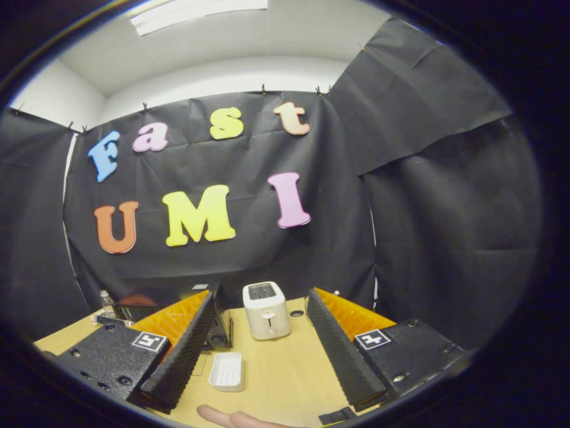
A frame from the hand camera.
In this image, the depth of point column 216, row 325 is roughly 16 in.
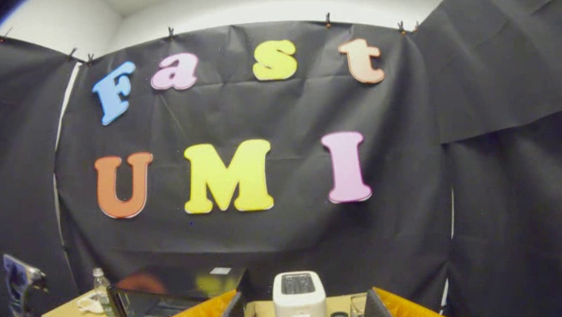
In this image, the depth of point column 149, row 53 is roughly 38 in.
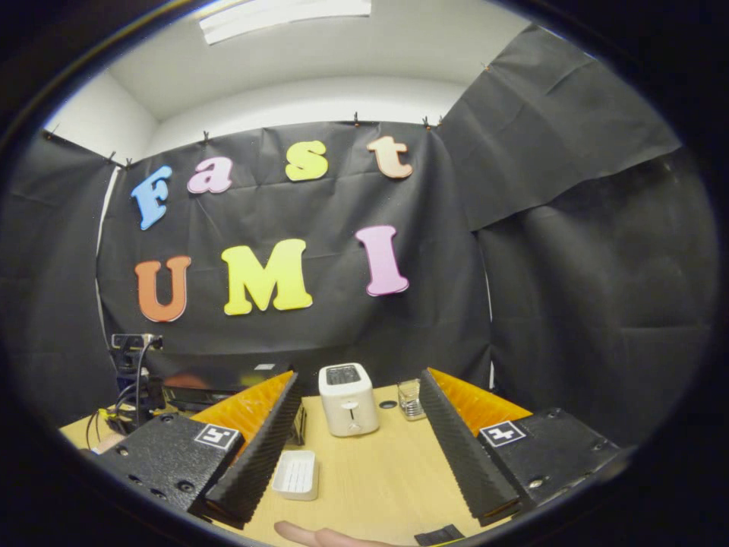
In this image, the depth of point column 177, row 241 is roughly 31 in.
